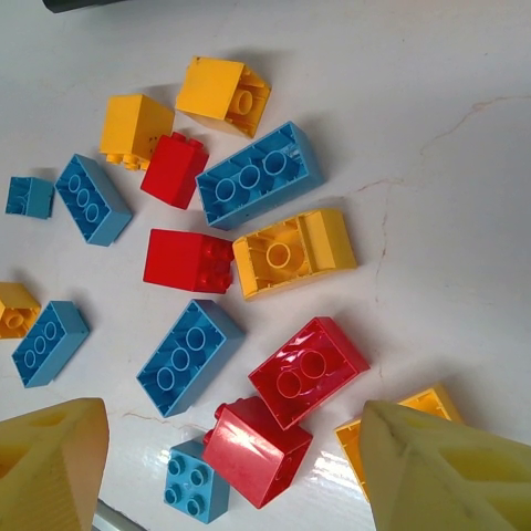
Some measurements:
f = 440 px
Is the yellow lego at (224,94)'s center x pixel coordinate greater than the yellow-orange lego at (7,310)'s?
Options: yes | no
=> yes
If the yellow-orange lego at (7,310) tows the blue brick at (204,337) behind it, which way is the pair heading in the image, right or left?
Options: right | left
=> left
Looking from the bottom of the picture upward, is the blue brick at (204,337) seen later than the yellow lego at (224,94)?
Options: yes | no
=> no
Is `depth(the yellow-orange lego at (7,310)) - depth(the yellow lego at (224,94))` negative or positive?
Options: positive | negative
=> positive
